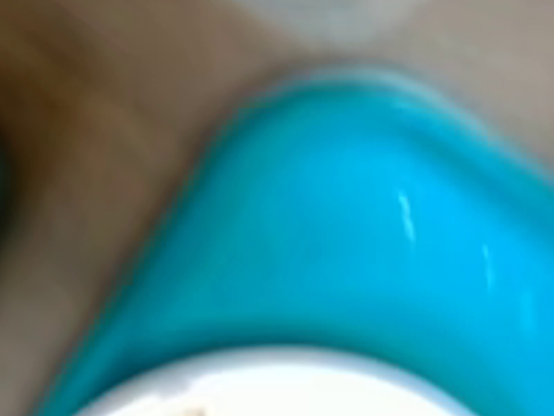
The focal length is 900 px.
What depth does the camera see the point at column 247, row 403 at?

About 27.7 centimeters

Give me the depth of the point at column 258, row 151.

About 26.8 centimeters

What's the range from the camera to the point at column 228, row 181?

About 26.9 centimeters

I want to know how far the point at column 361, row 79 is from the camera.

About 26.8 centimeters

